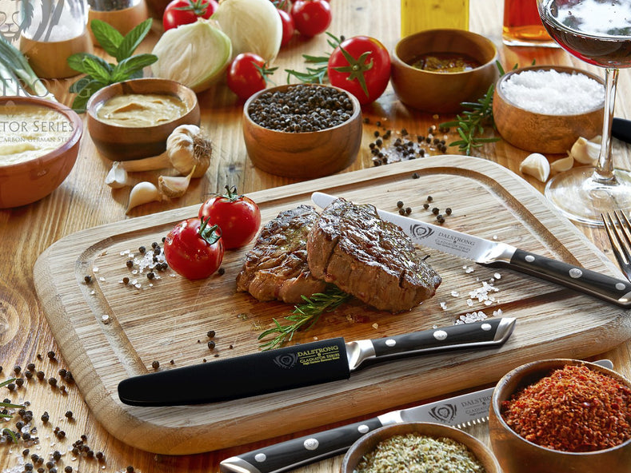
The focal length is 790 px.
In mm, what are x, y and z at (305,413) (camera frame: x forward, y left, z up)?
(1532, 18, -342)

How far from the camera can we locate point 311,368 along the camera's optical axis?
5.03ft

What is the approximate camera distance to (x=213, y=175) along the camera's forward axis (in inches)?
94.3

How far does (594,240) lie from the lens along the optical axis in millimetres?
2015

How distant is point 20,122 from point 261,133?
2.23ft

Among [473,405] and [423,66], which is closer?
[473,405]

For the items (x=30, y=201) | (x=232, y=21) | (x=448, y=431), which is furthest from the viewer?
(x=232, y=21)

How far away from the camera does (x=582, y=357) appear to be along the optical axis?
1687 mm

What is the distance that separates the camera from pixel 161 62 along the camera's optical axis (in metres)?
2.69

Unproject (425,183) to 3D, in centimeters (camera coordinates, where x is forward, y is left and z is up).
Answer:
(221, -30, 15)

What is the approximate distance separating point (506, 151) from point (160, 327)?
1212 millimetres

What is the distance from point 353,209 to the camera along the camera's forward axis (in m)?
1.84

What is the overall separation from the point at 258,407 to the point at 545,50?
6.39 ft

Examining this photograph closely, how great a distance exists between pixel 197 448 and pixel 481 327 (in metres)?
0.62

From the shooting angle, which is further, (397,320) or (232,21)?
(232,21)

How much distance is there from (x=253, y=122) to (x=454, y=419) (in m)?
1.13

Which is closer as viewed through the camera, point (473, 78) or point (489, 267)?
point (489, 267)

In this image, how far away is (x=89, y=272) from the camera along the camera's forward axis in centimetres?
195

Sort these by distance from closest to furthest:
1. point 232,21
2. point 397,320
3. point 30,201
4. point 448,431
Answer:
point 448,431
point 397,320
point 30,201
point 232,21

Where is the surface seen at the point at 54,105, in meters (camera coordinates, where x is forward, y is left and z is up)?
(2.27, 0.74, 0.37)

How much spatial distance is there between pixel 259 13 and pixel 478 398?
176cm

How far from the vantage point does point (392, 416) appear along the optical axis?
1.44m

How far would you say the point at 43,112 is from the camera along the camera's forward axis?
2.29 meters
